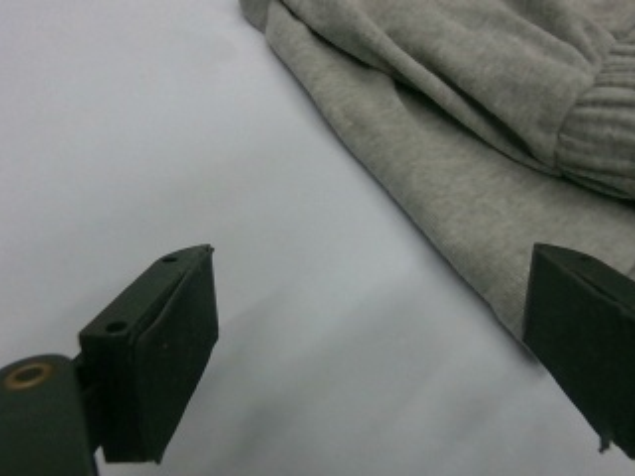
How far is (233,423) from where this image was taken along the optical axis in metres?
0.112

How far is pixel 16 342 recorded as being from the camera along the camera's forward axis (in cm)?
11.9

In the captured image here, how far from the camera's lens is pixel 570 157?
0.443 feet

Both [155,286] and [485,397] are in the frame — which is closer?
[155,286]

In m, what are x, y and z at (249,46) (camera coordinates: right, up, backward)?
(-0.029, 0.081, -0.183)

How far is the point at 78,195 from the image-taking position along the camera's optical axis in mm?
142

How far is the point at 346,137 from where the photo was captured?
0.156 metres

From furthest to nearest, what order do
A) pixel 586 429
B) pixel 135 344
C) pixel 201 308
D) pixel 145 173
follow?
pixel 145 173
pixel 586 429
pixel 201 308
pixel 135 344

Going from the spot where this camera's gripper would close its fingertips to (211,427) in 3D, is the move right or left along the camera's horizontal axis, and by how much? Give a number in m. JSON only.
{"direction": "left", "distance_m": 0.042}

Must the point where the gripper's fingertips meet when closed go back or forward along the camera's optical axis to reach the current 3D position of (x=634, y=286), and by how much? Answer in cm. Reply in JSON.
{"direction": "back", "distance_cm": 4.2}

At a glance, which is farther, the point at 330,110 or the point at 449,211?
the point at 330,110

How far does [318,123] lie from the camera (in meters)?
0.164

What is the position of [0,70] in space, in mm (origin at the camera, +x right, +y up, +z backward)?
(-117, 62, -165)

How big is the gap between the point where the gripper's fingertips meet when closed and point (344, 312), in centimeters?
2.3

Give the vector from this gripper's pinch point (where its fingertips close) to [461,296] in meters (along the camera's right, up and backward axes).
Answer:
(0.030, -0.011, -0.021)

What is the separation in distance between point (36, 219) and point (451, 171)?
134mm

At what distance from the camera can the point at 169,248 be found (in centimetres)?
13.5

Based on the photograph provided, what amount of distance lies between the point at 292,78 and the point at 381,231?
0.253 feet

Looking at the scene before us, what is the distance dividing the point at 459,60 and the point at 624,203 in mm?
71

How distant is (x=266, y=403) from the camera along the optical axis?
0.115 m

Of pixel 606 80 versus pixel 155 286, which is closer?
pixel 155 286

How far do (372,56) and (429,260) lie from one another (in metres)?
0.080

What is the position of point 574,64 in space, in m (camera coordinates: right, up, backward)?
(0.083, 0.056, -0.135)

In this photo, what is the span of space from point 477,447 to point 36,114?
17.9 cm

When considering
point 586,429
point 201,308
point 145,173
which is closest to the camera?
point 201,308

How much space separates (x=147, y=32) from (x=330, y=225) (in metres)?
0.117

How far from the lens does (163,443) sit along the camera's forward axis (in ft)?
0.235
